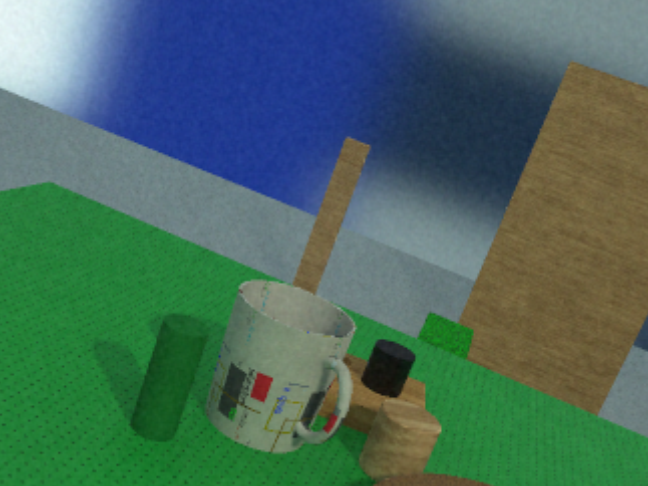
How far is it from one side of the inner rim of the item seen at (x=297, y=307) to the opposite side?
0.094 m
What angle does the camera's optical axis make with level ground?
14°
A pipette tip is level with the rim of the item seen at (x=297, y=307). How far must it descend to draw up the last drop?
0.105 m
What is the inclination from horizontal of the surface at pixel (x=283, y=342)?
89°
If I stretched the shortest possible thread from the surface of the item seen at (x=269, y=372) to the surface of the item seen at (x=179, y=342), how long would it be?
0.034 m
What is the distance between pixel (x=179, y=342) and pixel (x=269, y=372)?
0.080 m
